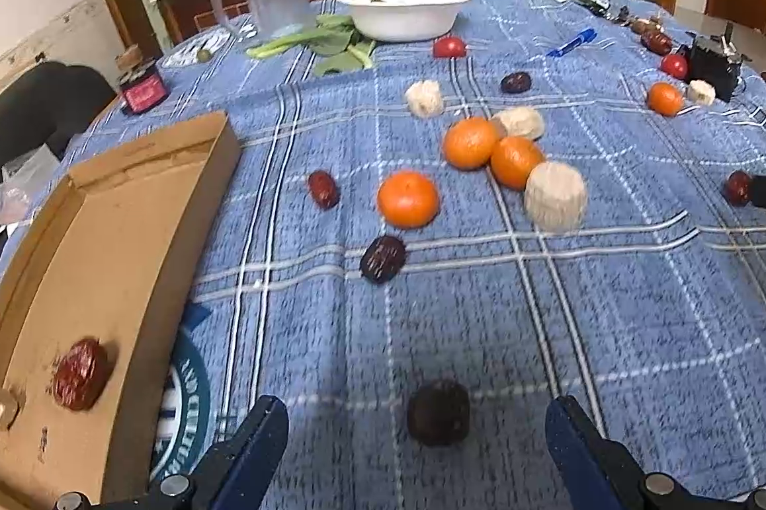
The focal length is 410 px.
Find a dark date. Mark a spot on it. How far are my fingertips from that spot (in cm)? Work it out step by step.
Where the fingertips would meet: pixel (416, 396), depth ~ 13.1 cm
Dark date: pixel (438, 413), depth ~ 14.6 cm
Forward = object depth - fingertip depth = 14.6 - 13.1 = 1.5 cm
Right of the fingertips ~ 0.8 cm
Down from the fingertips ~ 1.1 cm
Straight-line distance = sqrt(forward**2 + right**2 + down**2) = sqrt(1.5**2 + 0.8**2 + 1.1**2) = 2.0 cm
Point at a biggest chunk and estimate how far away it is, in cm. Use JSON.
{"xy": [555, 197], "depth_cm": 19.4}
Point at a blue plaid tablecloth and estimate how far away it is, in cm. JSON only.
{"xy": [684, 375], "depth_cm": 15.6}
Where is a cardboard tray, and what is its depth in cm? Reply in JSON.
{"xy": [155, 217], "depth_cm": 25.9}
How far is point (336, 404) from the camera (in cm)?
16.7
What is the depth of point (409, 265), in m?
0.210
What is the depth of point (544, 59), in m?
0.324
